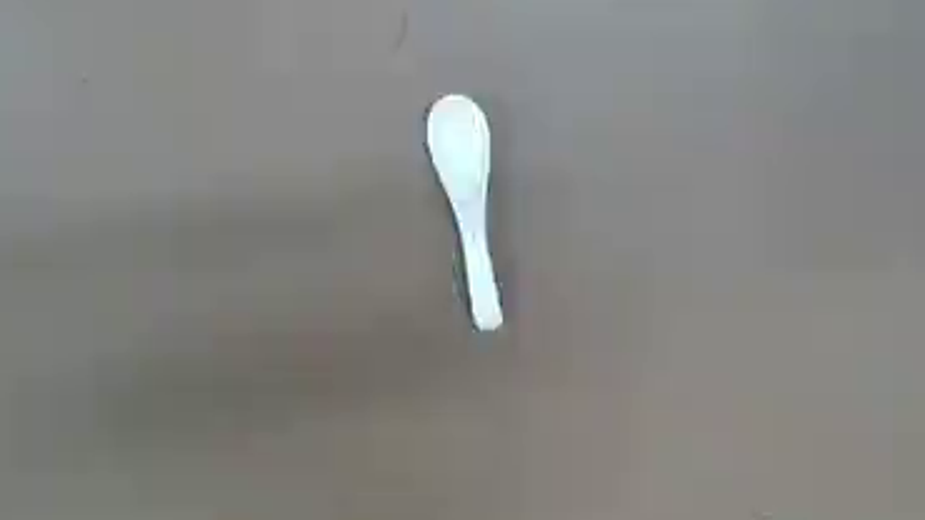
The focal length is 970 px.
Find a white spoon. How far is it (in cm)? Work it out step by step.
Location: (458, 128)
Opposite edges: (455, 95), (470, 310)
Apparent size = sqrt((470 - 455)^2 + (310 - 95)^2) = 216 px
Actual size ≈ 13.3 cm
Distance from the camera = focal length * actual size / apparent size = 970 * 13.3 / 216 = 59.7 cm
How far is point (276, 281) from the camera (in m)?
0.600
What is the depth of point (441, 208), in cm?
59.5
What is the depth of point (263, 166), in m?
0.588
